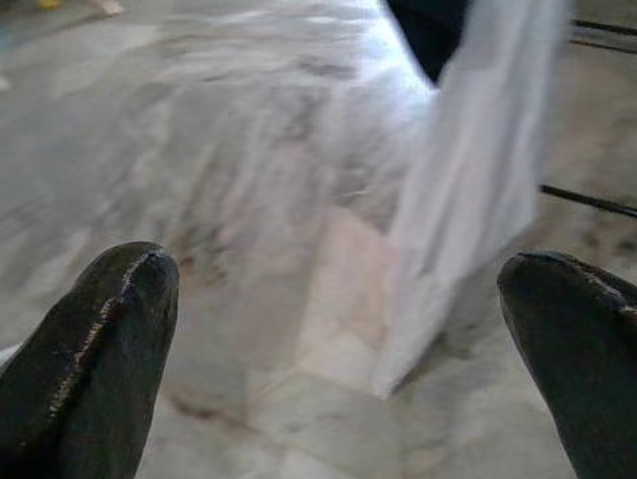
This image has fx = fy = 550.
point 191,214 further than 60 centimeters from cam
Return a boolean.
True

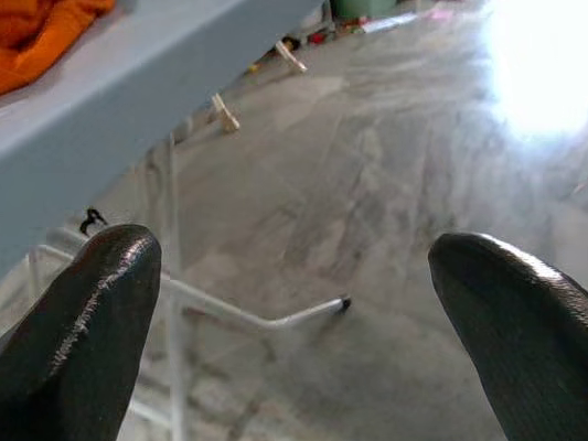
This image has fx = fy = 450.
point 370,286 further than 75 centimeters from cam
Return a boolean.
True

